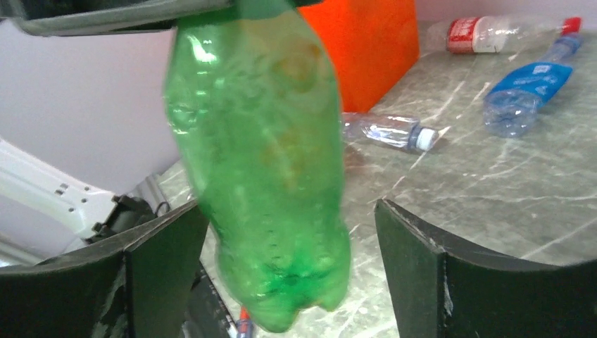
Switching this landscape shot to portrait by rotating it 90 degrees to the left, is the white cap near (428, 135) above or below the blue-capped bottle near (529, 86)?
below
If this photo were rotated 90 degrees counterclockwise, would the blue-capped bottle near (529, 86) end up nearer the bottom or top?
top
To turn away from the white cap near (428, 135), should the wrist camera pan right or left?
left
